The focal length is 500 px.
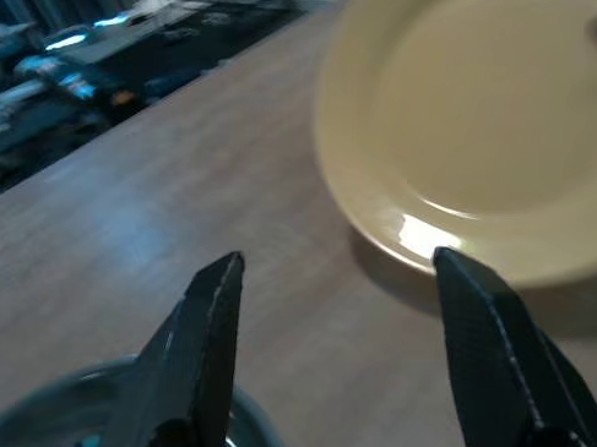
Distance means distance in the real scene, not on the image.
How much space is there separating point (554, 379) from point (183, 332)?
0.055 m

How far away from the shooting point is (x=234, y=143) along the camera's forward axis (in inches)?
17.51

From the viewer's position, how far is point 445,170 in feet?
0.856

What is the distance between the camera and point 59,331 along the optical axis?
321 mm

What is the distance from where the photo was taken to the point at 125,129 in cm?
54.2

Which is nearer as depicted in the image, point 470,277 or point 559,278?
point 470,277

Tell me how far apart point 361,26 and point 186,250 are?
183 mm

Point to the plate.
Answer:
(498,118)

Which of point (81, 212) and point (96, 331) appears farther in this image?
point (81, 212)

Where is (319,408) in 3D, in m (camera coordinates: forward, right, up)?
(0.228, 0.009, -0.083)

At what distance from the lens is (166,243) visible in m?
0.359

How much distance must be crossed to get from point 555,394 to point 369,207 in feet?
0.660

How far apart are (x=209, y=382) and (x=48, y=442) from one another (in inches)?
6.50

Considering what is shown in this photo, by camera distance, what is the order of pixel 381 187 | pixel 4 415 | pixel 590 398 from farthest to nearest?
1. pixel 381 187
2. pixel 4 415
3. pixel 590 398

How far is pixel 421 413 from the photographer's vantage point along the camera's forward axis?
213 millimetres

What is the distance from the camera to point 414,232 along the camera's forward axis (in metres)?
0.257

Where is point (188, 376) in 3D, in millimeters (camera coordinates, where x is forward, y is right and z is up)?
(71, -15, -21)

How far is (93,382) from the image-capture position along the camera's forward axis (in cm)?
20.7
